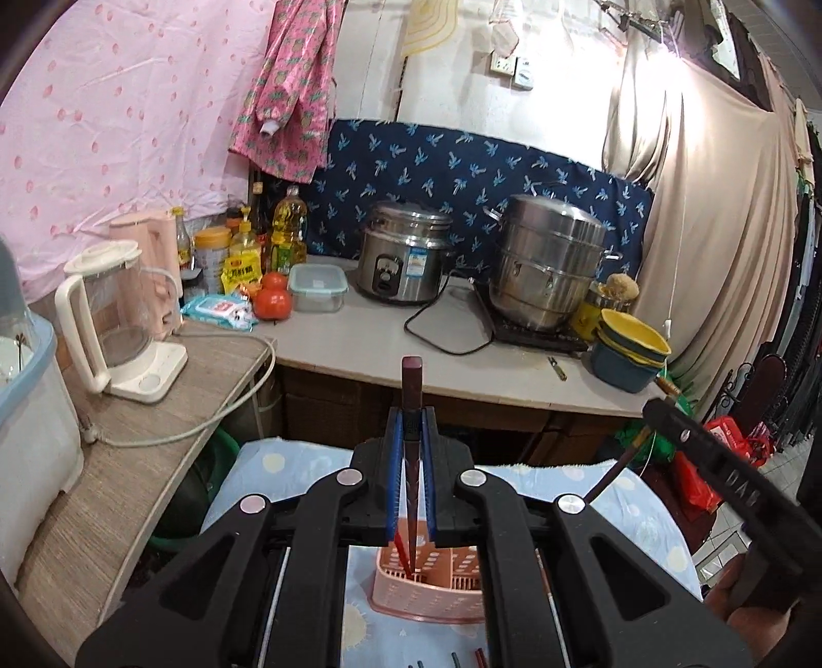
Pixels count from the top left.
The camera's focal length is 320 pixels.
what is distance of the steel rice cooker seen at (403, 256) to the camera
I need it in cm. 78.4cm
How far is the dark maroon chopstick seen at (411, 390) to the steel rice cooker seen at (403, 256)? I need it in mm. 707mm
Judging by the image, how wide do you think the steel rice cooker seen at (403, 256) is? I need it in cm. 22.3cm
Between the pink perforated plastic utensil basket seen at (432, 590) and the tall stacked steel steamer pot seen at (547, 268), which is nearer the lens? the pink perforated plastic utensil basket
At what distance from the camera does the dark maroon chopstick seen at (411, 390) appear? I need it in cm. 11.1cm
